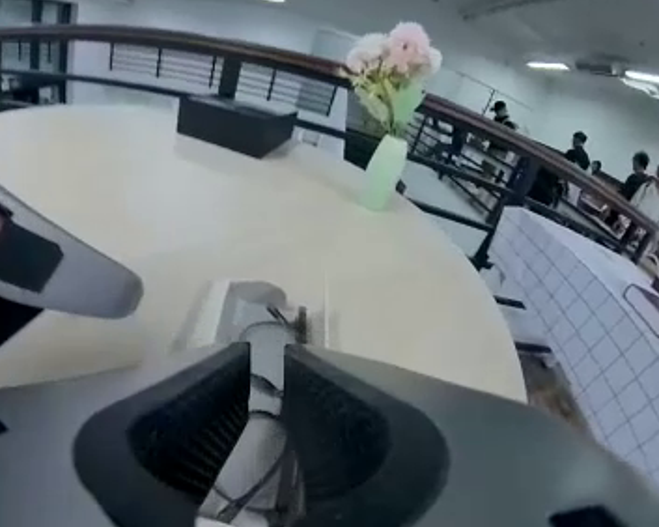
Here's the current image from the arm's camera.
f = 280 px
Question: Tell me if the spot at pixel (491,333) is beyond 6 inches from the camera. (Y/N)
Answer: Y

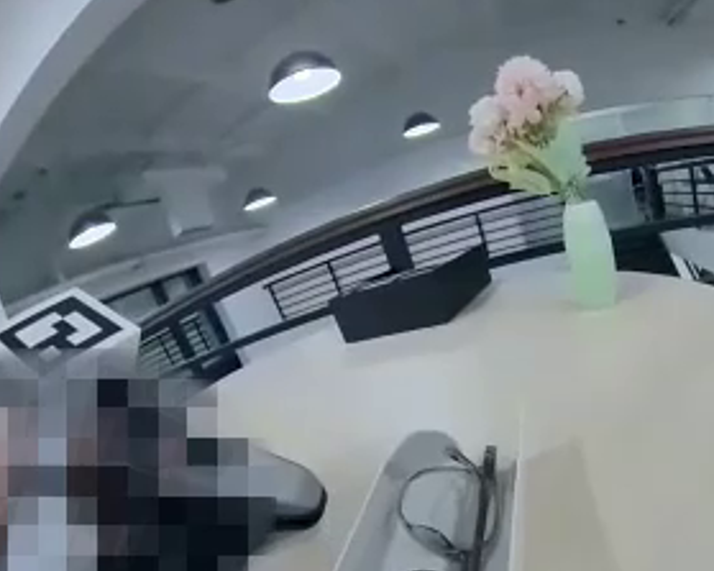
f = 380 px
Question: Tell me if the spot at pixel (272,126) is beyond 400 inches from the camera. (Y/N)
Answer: N

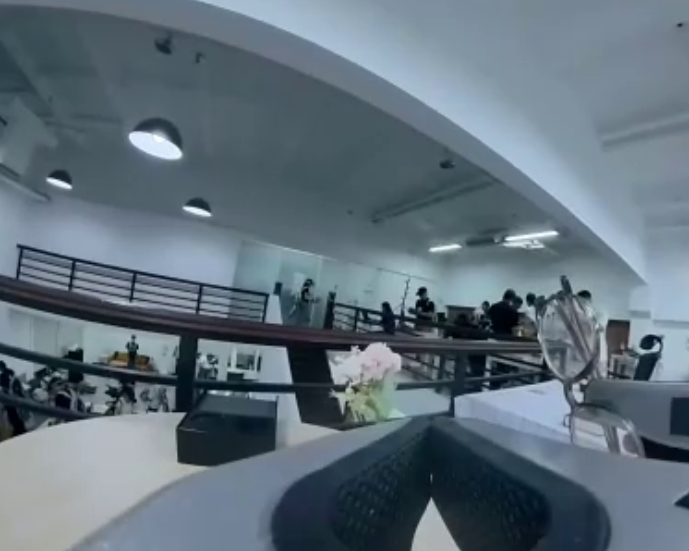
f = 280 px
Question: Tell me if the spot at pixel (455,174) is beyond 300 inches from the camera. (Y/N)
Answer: N

